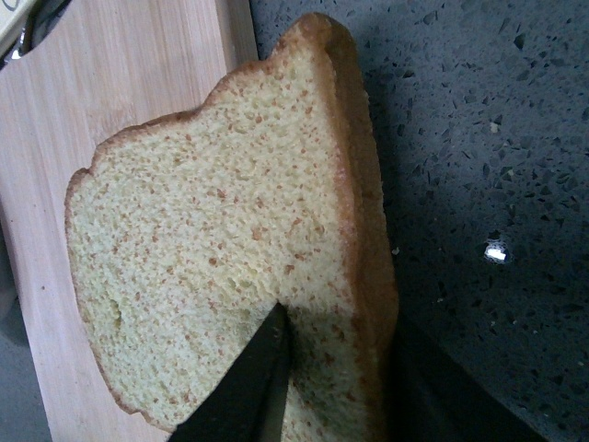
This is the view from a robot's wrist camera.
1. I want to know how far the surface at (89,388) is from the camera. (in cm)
~21.4 cm
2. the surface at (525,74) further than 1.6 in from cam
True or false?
true
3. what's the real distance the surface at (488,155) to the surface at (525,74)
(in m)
~0.019 m
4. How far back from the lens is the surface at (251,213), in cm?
~9.5 cm
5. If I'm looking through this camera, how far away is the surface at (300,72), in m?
~0.080 m
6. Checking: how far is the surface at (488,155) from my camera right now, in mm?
~91 mm
